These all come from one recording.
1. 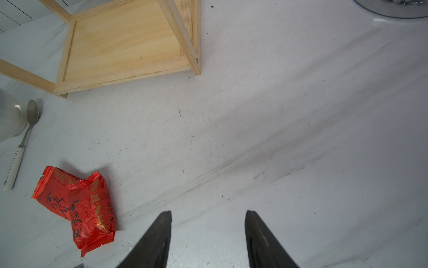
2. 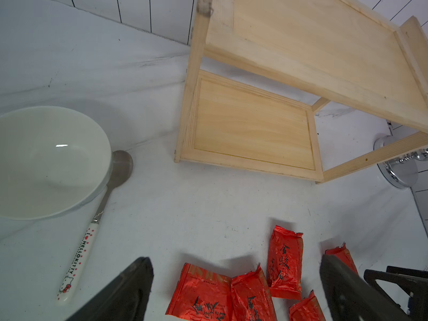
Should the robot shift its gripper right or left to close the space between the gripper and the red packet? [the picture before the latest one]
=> Left.
